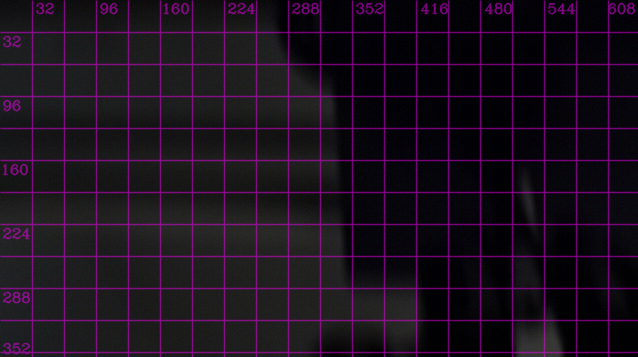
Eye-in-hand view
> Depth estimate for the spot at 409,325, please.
The depth is 33.6 cm.
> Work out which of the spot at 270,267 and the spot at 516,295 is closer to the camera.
Going with the spot at 516,295.
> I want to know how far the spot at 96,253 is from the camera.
Looks like 32.7 cm.
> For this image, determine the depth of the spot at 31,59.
Roughly 27.5 cm.
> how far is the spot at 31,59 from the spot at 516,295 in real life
Straight line: 18.3 cm.
